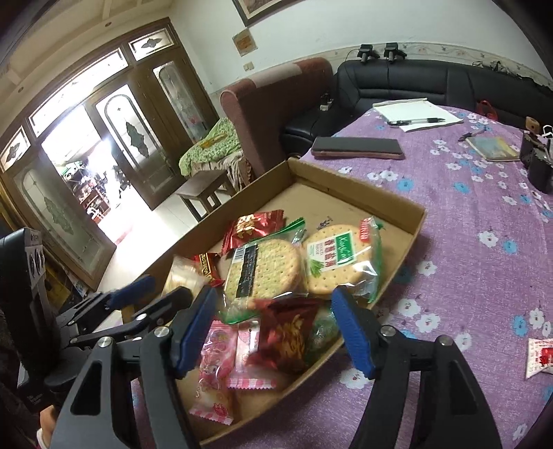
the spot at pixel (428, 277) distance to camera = 0.15 m
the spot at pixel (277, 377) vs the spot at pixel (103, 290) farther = The spot at pixel (103, 290)
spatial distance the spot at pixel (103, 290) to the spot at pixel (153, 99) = 2.49 m
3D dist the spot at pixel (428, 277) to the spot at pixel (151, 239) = 2.40 m
